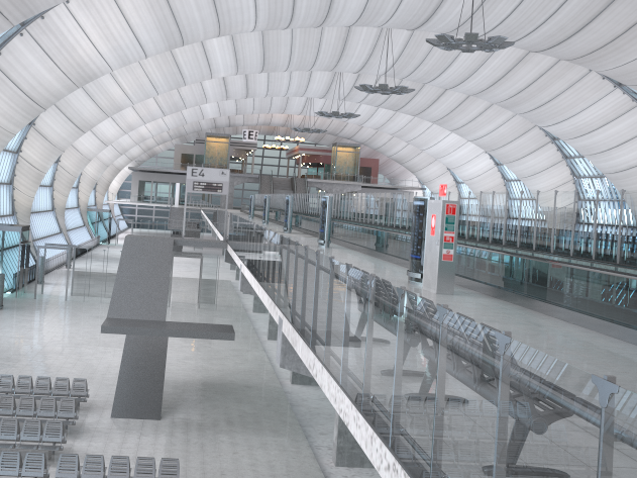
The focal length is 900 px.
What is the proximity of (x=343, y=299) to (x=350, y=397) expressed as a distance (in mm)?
959

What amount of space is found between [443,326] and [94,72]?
44.4 m

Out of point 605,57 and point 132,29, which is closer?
point 132,29

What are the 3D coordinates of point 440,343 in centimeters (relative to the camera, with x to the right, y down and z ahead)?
(66, 57, 499)

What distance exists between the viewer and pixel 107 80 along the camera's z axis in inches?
2393

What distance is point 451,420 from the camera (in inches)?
186

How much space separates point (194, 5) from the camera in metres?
43.7

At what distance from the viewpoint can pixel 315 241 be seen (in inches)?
1491

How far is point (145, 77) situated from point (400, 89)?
18097 mm

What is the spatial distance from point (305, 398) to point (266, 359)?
663 centimetres

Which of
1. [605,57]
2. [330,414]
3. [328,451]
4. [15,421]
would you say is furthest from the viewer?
[605,57]

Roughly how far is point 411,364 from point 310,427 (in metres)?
21.9

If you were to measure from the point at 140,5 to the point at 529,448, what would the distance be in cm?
4169

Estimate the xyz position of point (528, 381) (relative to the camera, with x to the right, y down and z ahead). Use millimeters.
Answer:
(850, 575, 3735)

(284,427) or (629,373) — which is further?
(284,427)

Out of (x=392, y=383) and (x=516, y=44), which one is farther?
(x=516, y=44)

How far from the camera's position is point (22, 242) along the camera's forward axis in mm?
50896

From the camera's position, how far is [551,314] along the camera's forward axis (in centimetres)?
1501

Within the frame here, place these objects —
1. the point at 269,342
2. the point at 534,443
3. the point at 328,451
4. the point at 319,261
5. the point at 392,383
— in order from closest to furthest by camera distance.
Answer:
the point at 534,443 → the point at 392,383 → the point at 319,261 → the point at 328,451 → the point at 269,342

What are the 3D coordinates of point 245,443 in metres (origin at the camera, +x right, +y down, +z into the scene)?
(-1.97, 5.48, 24.35)

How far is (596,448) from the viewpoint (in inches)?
123

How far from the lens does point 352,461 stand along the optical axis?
2332cm

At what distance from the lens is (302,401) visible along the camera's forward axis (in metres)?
30.4
